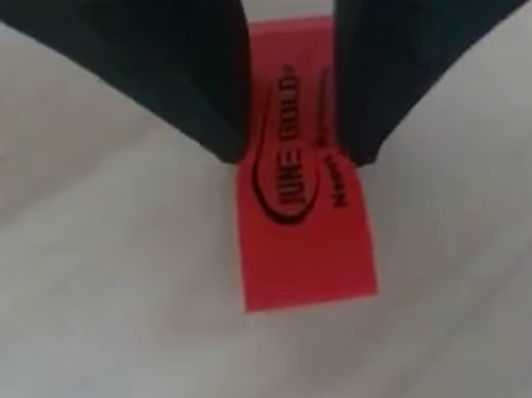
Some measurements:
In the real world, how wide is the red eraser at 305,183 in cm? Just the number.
1.7

